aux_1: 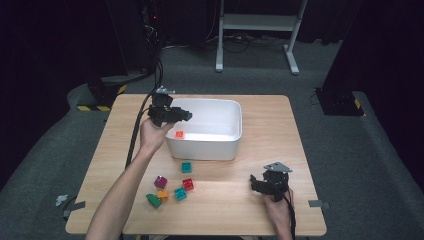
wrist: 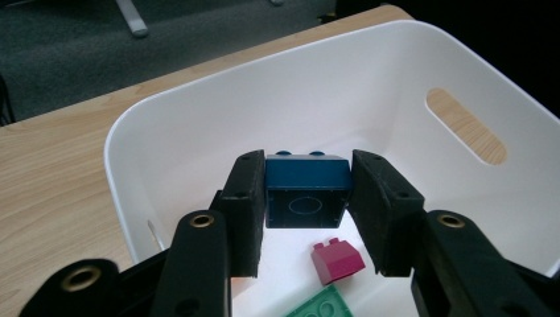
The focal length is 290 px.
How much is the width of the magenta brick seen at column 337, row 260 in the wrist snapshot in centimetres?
3.8 cm

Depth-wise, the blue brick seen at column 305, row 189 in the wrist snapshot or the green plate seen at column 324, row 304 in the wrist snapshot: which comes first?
the blue brick

